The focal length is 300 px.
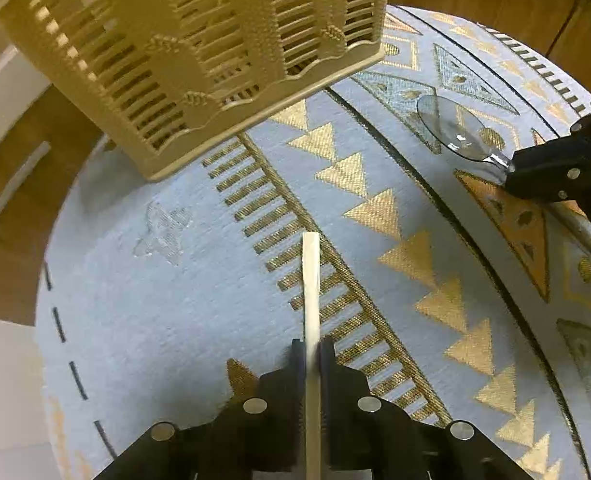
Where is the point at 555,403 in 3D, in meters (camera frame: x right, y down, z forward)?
(0.144, 0.086, 0.098)

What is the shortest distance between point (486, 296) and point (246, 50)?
0.176 meters

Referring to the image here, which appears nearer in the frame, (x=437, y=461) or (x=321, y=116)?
(x=437, y=461)

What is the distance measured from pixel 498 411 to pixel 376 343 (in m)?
0.078

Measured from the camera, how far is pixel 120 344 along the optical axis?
0.145 m

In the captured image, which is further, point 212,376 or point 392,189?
point 392,189

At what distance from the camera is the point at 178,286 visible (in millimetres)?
151

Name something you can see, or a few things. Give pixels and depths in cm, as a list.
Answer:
- spoon [455,130]: 16.2 cm
- beige slatted utensil basket [199,52]: 11.9 cm
- thin cream utensil handle [311,289]: 14.0 cm
- blue patterned mat [160,294]: 15.1 cm

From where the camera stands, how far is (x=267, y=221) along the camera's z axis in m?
0.156

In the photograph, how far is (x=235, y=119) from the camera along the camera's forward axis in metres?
0.172

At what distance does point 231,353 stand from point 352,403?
75 mm

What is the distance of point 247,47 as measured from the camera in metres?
0.129

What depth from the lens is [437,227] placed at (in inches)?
5.61

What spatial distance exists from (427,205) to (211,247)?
0.118 m

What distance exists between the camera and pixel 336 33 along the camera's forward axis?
0.472ft

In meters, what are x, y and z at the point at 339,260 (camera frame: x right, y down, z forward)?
(0.021, 0.010, 0.144)

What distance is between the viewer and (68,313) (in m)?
0.157

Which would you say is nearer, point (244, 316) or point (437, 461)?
point (437, 461)
